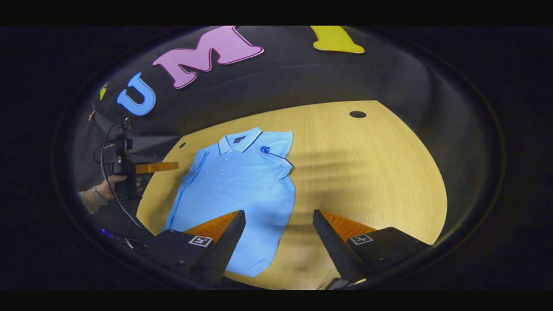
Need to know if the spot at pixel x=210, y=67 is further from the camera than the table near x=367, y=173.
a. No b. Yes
b. Yes
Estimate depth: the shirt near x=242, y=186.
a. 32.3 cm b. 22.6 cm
a. 32.3 cm
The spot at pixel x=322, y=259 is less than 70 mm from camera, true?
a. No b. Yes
a. No
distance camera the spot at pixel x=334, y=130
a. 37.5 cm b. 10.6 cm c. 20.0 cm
a. 37.5 cm
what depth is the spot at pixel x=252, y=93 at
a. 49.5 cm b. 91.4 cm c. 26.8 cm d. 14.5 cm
a. 49.5 cm
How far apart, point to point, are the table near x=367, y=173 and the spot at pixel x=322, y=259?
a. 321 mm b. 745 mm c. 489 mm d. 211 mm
d. 211 mm
